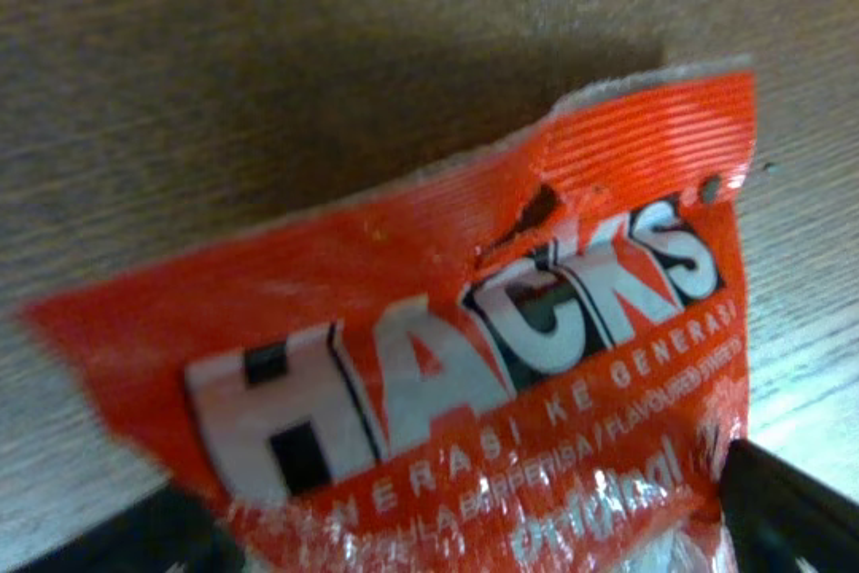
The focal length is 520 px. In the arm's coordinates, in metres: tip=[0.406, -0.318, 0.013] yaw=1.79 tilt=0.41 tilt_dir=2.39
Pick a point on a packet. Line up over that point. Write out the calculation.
Packet: pixel (428, 374)
Spot straight below the gripper: (486, 470)
Gap right in the picture ≈ -0.014 m
Gap up in the picture ≈ 0.028 m
Picture right, in the arm's axes = (cos(yaw), sin(yaw)) = (cos(1.79), sin(1.79)) = (-0.217, 0.976)
Picture up, in the arm's axes = (-sin(yaw), cos(yaw)) = (-0.976, -0.217)
Move = gap right · picture right + gap up · picture up = -0.014 · (-0.217, 0.976) + 0.028 · (-0.976, -0.217) = (-0.024, -0.020) m
Target = tip + move = (0.406, -0.318) + (-0.024, -0.020) = (0.382, -0.338) m
Length of the move = √((-0.024)² + (-0.020)²) = 0.031 m
Lined up before moving (within 0.02 m)? 0.031 ≥ 0.02, so no
